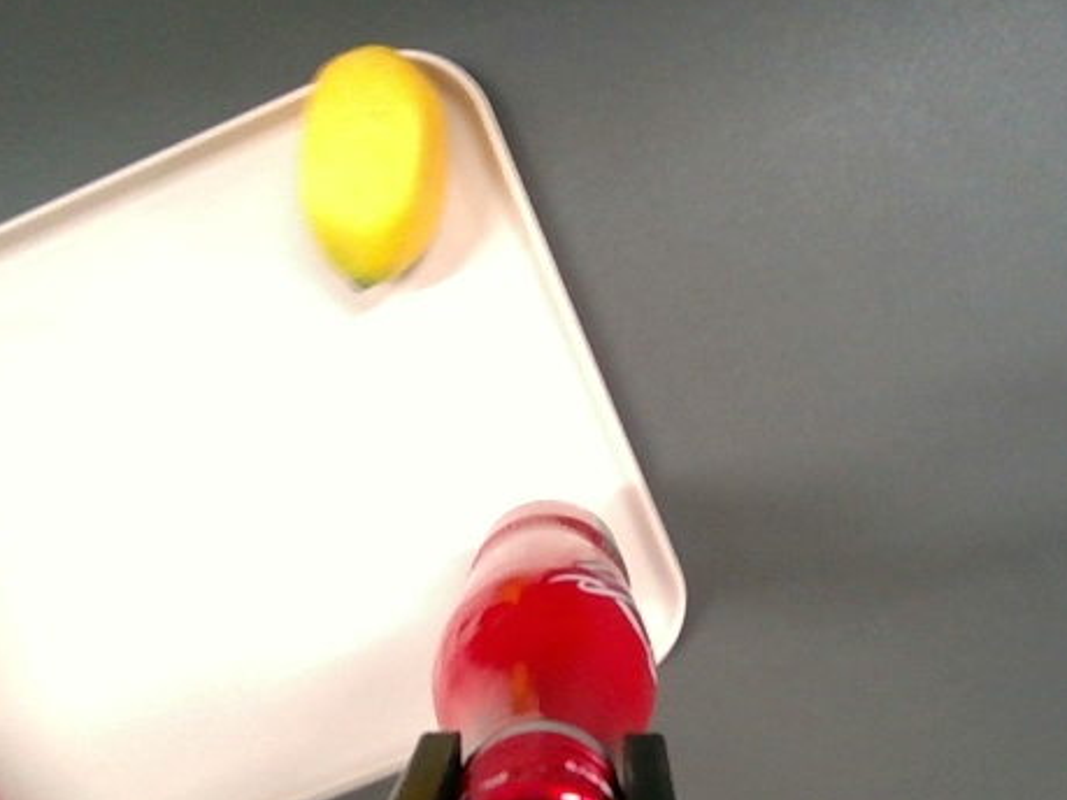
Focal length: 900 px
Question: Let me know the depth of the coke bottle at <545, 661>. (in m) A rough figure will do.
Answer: Somewhere near 0.16 m.

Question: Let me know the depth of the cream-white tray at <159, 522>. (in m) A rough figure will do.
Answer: Somewhere near 0.35 m.

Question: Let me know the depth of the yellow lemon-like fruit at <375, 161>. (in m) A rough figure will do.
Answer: Somewhere near 0.30 m.

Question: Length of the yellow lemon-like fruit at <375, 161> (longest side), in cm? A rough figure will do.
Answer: I'd put the yellow lemon-like fruit at <375, 161> at 8 cm.

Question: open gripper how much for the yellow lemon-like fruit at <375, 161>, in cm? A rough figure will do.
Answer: Looks like 5 cm.

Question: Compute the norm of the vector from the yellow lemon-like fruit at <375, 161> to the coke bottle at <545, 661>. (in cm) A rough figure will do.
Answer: Around 21 cm, point to point.

